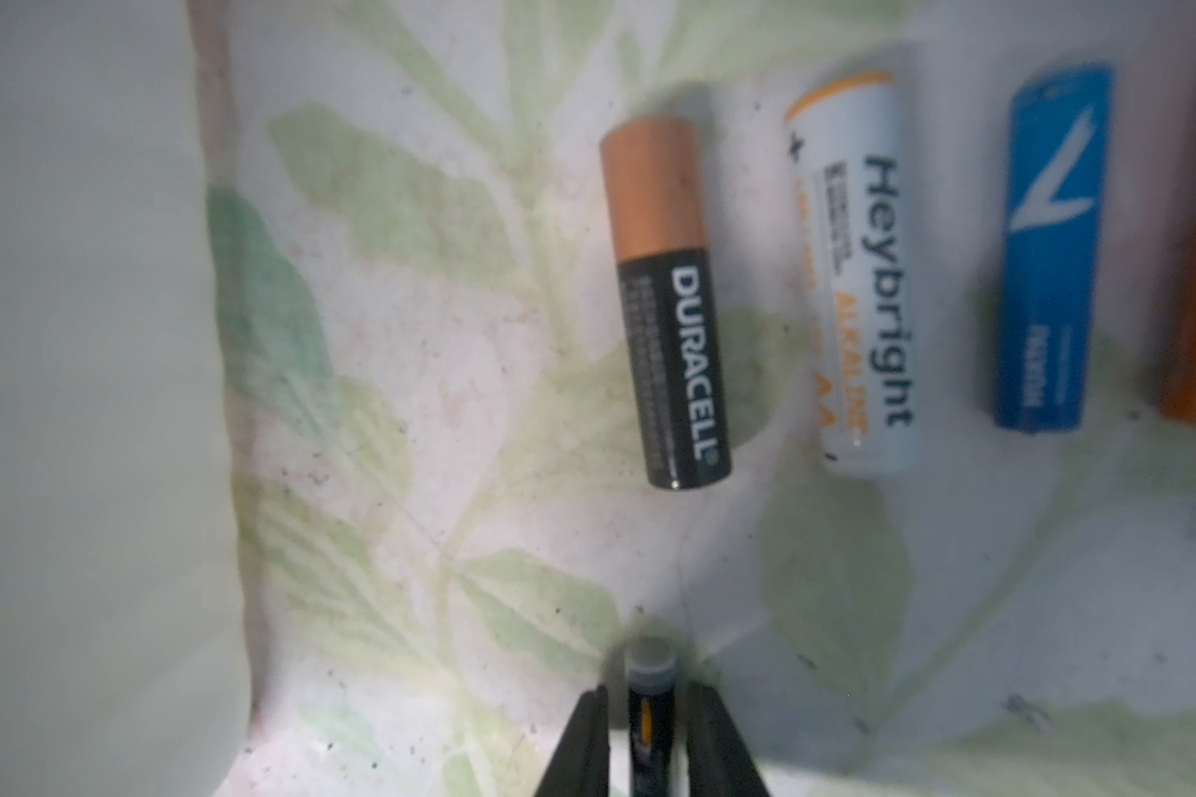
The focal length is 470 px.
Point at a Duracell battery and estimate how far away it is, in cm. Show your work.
Pixel: (693, 400)
Edge pixels: (622, 309), (712, 297)
Size in the image = √((712 - 622)² + (309 - 297)²) = 91 px
Physical size ≈ 1.3 cm
Distance = focal length × physical size / size in the image = 470 × 1.3 / 91 = 6.7 cm
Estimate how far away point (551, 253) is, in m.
0.078
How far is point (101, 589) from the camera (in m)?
0.068
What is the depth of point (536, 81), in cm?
7.3
